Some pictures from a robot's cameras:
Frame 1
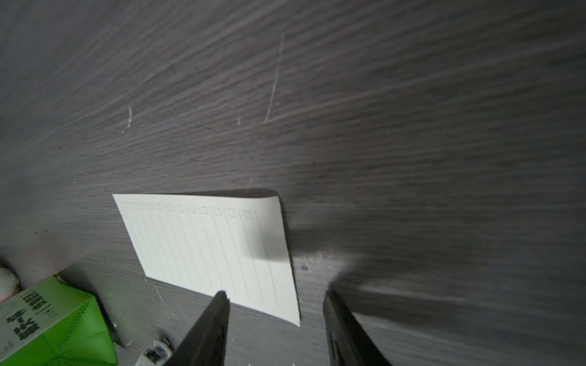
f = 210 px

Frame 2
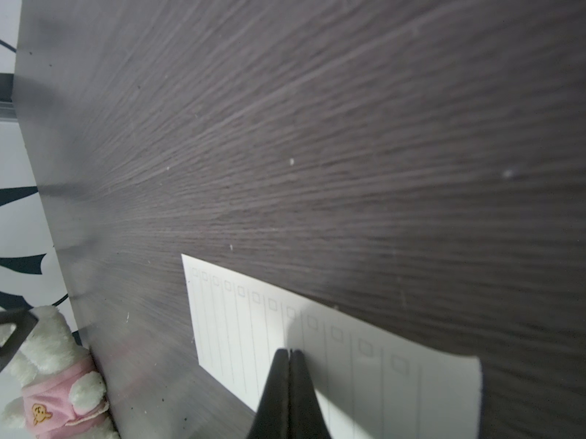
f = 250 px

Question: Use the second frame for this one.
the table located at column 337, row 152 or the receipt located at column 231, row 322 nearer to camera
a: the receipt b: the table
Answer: b

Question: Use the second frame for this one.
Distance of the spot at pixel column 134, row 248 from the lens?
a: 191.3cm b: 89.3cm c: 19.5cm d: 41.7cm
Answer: c

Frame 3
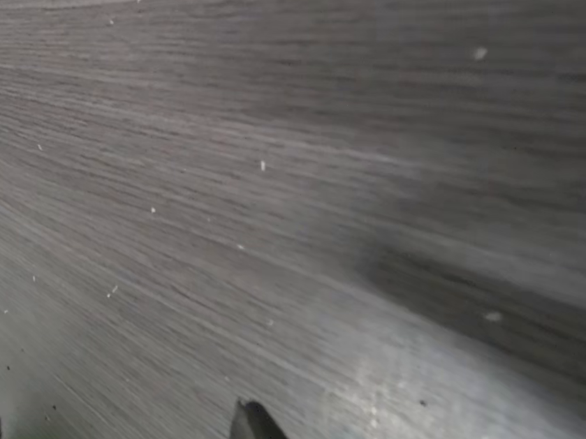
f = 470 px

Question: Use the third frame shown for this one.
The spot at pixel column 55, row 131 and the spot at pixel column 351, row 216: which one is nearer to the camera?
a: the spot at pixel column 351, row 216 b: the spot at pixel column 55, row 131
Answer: a

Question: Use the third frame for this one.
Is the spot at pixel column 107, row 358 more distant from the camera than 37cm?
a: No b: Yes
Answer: a

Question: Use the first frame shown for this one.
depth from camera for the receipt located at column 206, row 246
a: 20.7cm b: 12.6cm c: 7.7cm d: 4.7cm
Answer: b

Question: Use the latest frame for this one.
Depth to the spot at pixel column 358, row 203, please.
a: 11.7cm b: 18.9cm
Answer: a

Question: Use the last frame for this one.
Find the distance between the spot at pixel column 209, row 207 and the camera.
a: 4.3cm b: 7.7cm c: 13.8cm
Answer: c

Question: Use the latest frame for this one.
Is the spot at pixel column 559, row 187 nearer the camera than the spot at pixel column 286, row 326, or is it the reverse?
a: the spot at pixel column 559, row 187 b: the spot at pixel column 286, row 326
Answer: a

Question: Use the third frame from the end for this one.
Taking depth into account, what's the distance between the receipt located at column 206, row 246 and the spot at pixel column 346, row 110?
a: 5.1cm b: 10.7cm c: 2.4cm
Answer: b

